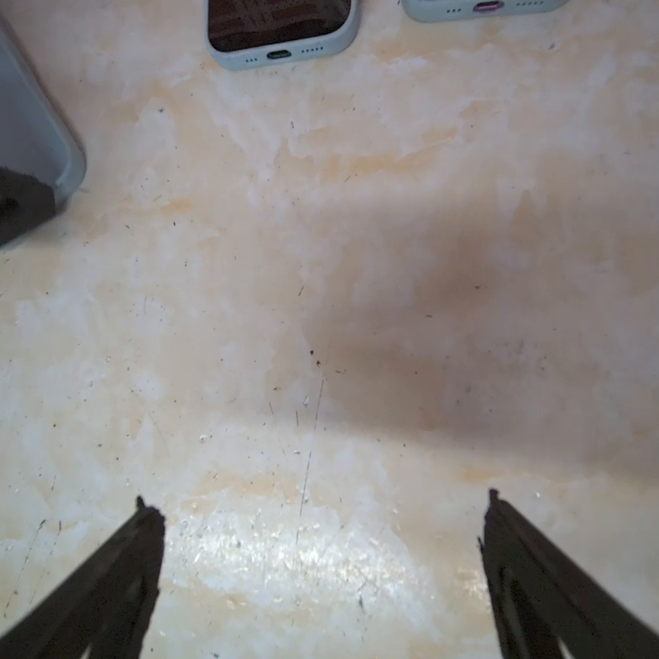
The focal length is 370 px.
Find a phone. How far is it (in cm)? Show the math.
Pixel: (258, 33)
Endpoints: (205, 35), (355, 35)
Apparent size = 355 − 205 = 150 px
Real size ≈ 7.1 cm
Depth = focal length × real size / apparent size = 370 × 7.1 / 150 = 17.5 cm
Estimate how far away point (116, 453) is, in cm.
18.5
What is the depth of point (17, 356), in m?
0.200
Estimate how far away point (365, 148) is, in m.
0.169
